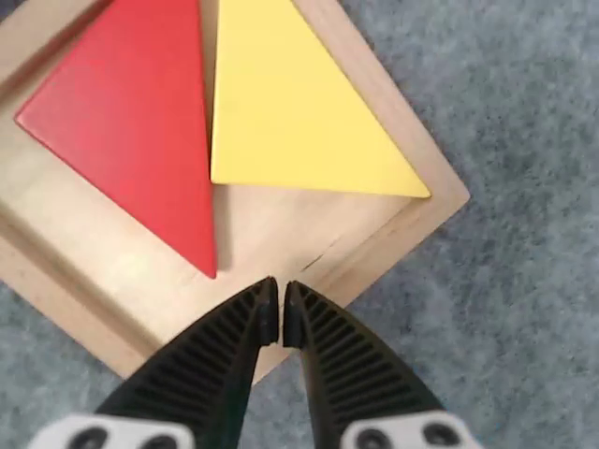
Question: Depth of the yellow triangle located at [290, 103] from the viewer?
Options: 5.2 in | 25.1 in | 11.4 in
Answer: 5.2 in

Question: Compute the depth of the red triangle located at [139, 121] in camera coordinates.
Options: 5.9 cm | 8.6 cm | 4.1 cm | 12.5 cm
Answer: 12.5 cm

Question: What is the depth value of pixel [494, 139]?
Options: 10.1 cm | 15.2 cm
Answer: 15.2 cm

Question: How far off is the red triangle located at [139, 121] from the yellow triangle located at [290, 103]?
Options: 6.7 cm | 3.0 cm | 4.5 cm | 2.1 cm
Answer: 4.5 cm

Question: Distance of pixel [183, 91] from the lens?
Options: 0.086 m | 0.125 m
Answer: 0.125 m

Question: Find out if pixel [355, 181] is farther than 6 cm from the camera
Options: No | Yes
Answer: Yes

